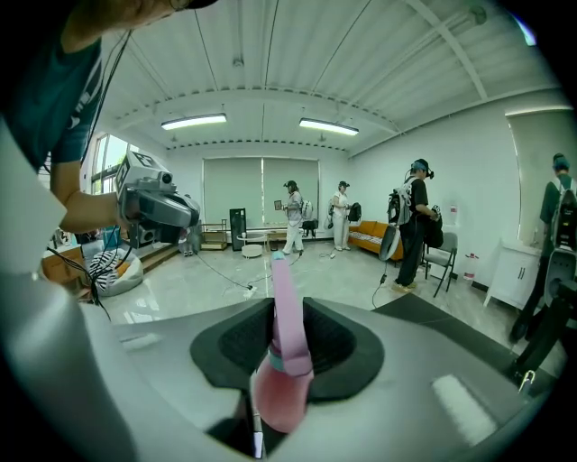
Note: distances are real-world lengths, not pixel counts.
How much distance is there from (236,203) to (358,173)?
12.767 ft

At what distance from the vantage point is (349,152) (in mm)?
3889

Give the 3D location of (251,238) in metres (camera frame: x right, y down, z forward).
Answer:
(-0.863, 0.165, 3.225)

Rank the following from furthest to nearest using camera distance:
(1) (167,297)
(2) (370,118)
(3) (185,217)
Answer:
(2) (370,118) > (1) (167,297) > (3) (185,217)

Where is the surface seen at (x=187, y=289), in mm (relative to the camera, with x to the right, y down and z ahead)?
(-1478, 842, 1655)

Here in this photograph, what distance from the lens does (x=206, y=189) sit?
3650mm

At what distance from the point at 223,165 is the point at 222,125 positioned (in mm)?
1328

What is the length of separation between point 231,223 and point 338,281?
2.755m

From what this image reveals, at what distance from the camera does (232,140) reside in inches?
126.41

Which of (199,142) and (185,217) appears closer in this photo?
(185,217)

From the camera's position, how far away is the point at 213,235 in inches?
136.71

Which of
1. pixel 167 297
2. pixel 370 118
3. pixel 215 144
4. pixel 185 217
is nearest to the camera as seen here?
pixel 185 217

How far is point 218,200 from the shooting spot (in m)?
3.798

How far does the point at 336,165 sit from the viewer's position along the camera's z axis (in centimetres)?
413.5

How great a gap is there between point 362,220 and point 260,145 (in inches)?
148.53

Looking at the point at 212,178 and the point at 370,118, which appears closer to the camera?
the point at 370,118

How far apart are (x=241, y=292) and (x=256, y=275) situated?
0.482 m

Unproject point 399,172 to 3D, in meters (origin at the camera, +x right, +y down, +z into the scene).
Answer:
(2.523, -1.331, 2.433)

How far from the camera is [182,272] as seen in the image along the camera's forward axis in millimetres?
2098

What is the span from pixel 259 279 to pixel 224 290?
1.811ft

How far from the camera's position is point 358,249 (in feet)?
11.090

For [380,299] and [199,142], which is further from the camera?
[199,142]

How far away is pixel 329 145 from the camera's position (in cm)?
374.7
